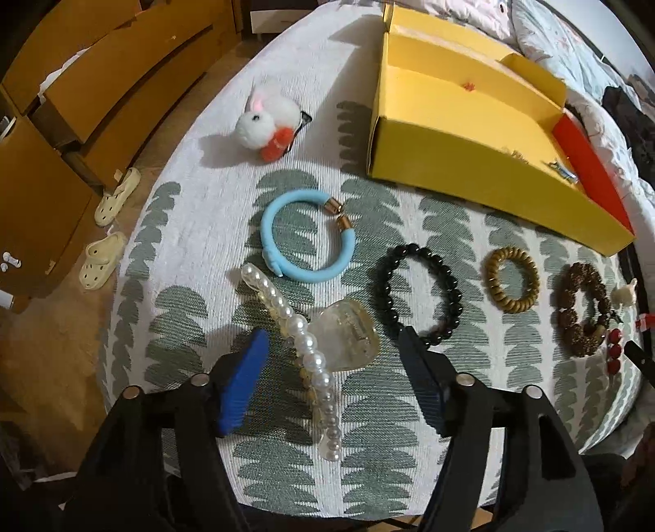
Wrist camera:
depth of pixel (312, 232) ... 164 millimeters
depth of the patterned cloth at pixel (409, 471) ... 111 millimeters
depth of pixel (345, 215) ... 164 millimeters
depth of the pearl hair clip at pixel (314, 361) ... 107 millimeters
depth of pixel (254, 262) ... 152 millimeters
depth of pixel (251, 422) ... 117 millimeters
